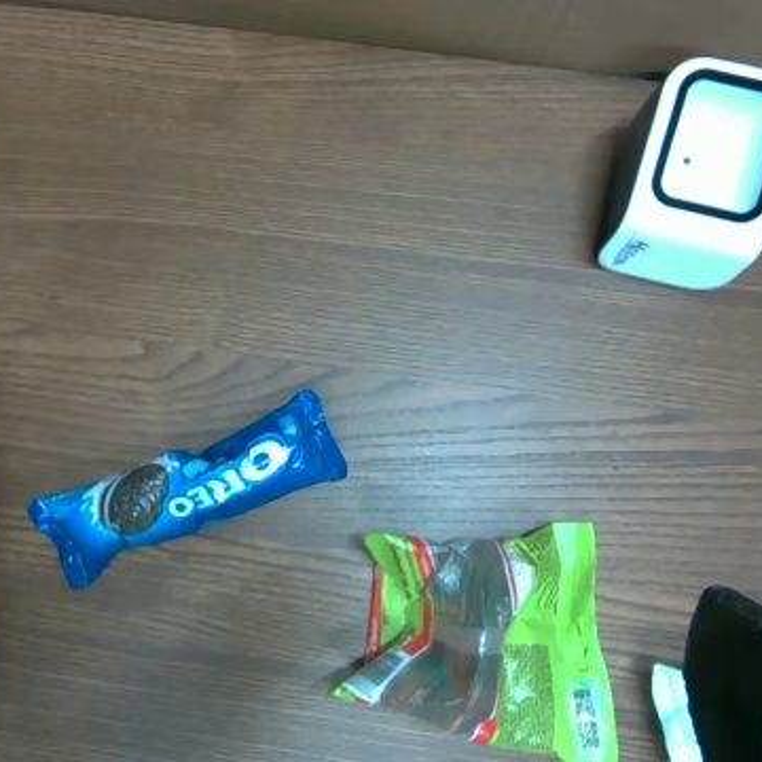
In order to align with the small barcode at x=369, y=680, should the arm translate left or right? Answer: right
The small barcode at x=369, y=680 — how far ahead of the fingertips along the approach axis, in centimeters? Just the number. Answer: 20.9
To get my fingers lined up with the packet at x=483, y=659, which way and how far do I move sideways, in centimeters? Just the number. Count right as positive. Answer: +9.5
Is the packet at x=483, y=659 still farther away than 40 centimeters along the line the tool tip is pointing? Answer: No
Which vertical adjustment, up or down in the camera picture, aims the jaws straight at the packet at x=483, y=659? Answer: down
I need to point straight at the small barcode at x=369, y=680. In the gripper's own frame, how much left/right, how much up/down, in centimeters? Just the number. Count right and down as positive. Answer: +3.1, +25.7
